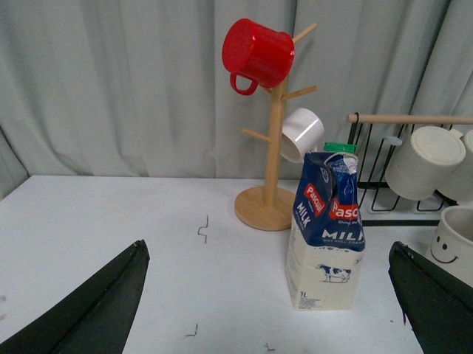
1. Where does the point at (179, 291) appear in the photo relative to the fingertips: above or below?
below
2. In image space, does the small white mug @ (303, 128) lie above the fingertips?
yes
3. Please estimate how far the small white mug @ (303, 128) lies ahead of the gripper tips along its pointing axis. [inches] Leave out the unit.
14.7
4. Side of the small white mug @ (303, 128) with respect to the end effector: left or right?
right
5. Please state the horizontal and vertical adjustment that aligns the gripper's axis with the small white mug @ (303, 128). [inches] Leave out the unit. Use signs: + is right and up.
[3.9, -3.7]
